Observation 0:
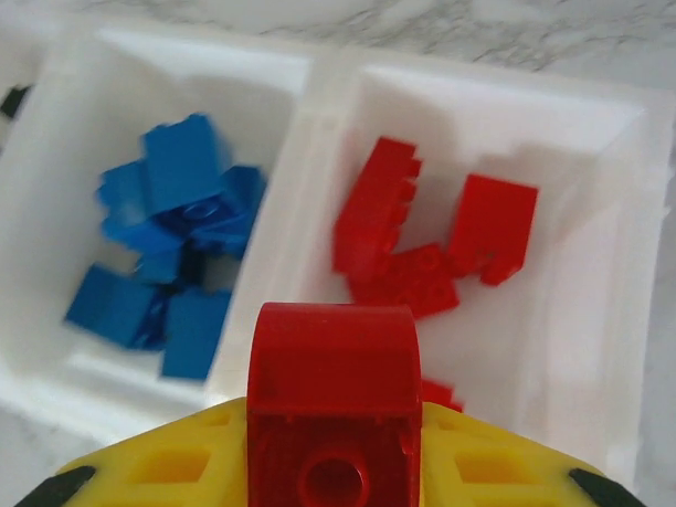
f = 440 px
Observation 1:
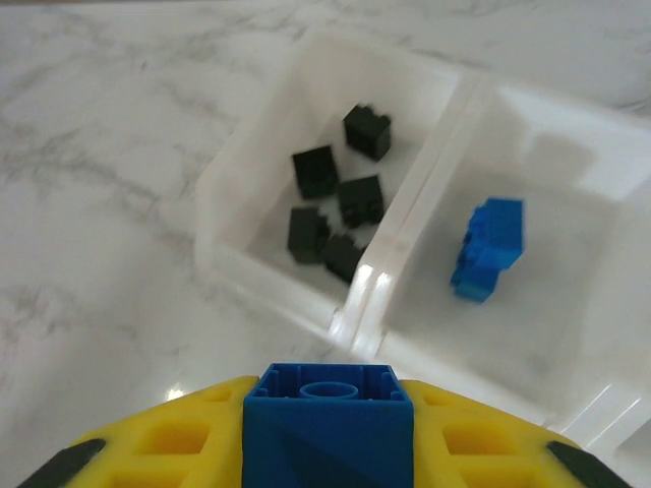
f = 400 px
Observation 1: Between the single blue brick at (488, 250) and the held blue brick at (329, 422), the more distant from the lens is the single blue brick.
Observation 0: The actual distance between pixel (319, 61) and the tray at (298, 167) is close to 5 cm.
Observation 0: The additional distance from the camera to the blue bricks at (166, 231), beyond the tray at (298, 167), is 3 cm.
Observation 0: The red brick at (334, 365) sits 8 cm from the camera.
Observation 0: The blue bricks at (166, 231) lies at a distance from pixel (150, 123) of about 8 cm.
